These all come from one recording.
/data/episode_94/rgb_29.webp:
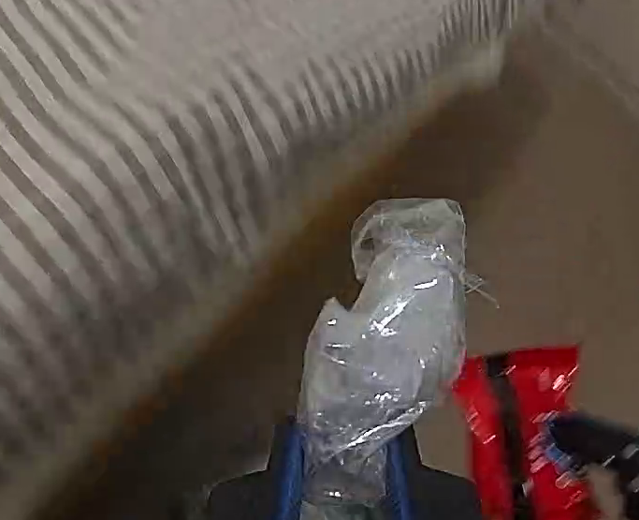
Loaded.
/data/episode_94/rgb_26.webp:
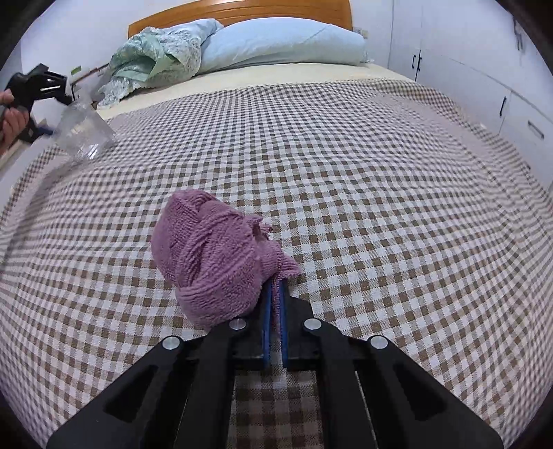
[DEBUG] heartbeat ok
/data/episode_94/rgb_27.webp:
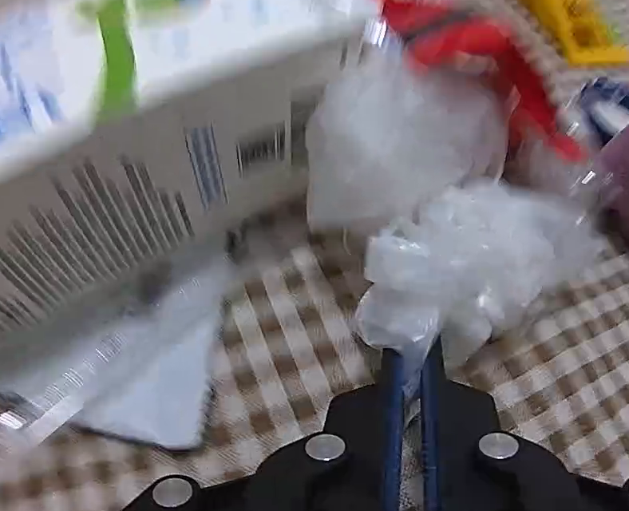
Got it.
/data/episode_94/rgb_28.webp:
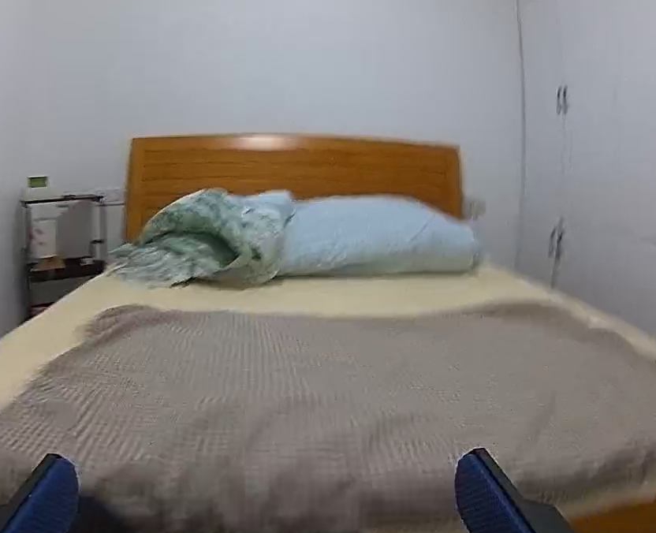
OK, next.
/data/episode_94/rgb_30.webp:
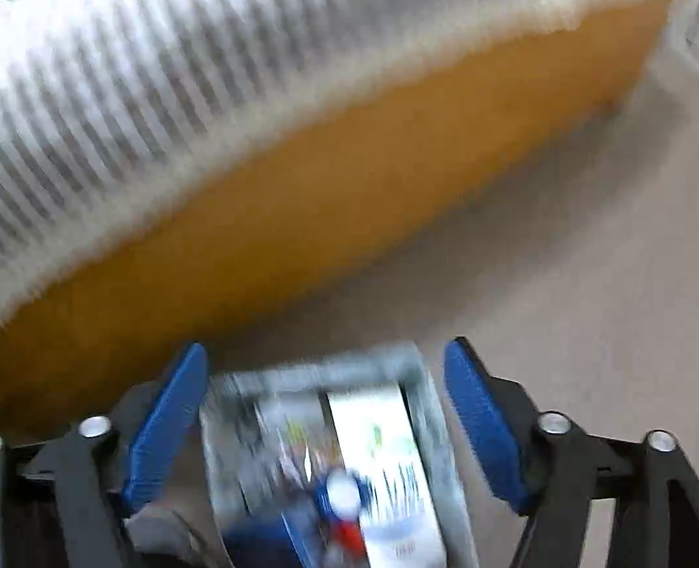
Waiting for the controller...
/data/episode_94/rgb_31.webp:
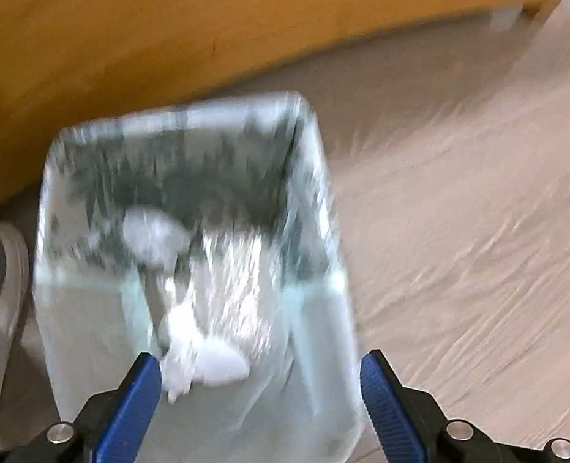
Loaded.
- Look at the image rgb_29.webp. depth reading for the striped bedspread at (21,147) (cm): 20.3
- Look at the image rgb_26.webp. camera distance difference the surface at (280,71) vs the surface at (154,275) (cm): 48.5
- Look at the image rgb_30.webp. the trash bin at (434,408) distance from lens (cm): 31.6
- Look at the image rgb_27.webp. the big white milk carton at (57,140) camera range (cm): 10.1
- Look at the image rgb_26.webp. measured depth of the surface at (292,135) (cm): 23.4
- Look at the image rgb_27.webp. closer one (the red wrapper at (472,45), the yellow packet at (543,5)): red wrapper
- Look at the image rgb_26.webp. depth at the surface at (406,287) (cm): 10.8
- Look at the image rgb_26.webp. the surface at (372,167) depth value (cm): 18.8
